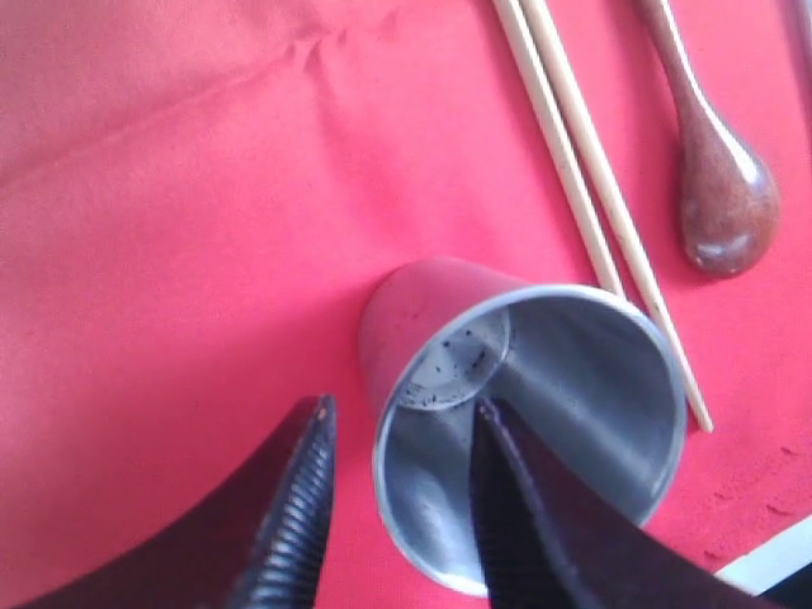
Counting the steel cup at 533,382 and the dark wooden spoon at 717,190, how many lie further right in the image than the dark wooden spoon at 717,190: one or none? None.
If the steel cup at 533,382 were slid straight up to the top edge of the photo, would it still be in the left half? No.
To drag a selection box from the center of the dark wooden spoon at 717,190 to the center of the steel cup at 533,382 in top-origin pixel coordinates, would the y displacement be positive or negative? Positive.
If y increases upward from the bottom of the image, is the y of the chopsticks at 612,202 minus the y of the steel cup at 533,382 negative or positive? Positive.
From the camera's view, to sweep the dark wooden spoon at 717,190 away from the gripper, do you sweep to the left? No.
